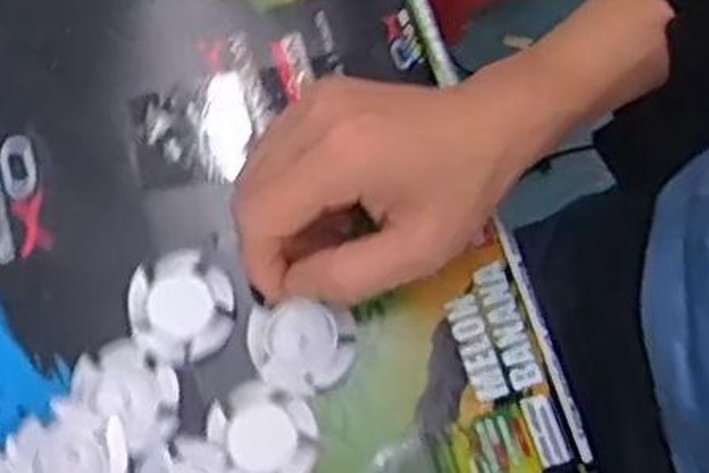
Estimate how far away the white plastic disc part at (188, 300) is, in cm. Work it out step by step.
Edges: (181, 249), (181, 365)
True size ≈ 4.5 cm
Size in pixels = 365 − 249 = 116 px
Focal length ≈ 1050 px
Distance = focal length × true size ÷ size in pixels = 1050 × 4.5 ÷ 116 = 40.7 cm
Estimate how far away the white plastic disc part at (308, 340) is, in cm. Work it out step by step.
Edges: (248, 346), (356, 346)
True size ≈ 4.1 cm
Size in pixels = 356 − 248 = 108 px
Distance = focal length × true size ÷ size in pixels = 1050 × 4.1 ÷ 108 = 39.9 cm
